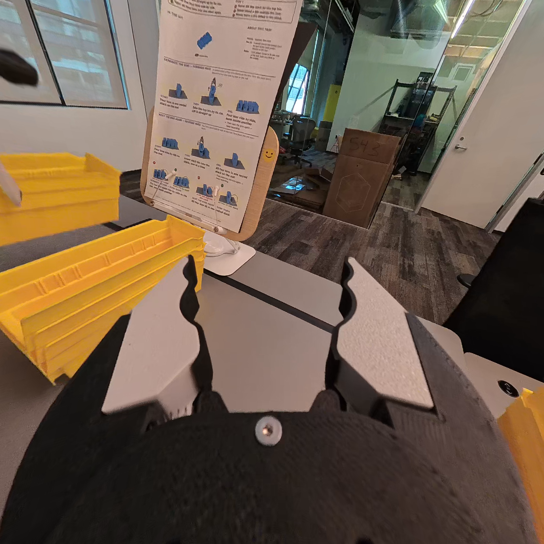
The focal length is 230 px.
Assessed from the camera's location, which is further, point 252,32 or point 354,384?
point 252,32

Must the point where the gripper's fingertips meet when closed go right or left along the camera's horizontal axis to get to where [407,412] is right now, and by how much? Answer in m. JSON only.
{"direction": "right", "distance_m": 0.036}

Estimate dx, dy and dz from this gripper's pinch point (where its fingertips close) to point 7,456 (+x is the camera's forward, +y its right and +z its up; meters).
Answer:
(0.119, -0.314, -0.233)

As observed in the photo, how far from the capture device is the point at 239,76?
431 millimetres

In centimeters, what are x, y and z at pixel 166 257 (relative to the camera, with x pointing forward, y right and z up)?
(38.6, -17.8, 2.5)

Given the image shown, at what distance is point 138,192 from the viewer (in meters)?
2.734

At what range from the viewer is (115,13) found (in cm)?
241.2

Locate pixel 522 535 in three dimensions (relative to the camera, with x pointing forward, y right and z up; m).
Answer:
(0.040, 0.044, -0.046)

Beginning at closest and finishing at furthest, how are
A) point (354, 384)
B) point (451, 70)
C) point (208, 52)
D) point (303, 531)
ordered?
point (303, 531)
point (354, 384)
point (208, 52)
point (451, 70)

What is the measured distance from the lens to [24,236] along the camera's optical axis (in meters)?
0.353

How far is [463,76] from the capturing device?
12.946 ft

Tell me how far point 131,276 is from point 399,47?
705.5 centimetres

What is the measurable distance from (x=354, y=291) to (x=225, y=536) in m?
0.082

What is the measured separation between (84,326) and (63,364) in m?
0.059

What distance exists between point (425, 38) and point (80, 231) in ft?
22.396

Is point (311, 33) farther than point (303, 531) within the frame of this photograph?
Yes

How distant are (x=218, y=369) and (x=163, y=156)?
481 millimetres

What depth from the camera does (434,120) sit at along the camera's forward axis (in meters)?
4.507

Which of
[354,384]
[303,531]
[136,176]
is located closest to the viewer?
[303,531]

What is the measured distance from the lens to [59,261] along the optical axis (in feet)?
1.115

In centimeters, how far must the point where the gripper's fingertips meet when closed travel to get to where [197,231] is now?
33.9

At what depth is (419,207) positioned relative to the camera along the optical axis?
337.0cm

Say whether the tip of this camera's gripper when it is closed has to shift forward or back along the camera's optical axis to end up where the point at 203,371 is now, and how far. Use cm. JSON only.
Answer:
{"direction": "back", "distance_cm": 8.0}

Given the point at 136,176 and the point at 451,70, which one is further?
the point at 451,70

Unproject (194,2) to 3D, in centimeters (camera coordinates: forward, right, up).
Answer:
(43.5, -14.7, 51.3)

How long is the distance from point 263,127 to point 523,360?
0.872 meters

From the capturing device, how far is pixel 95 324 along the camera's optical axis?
32.6 centimetres
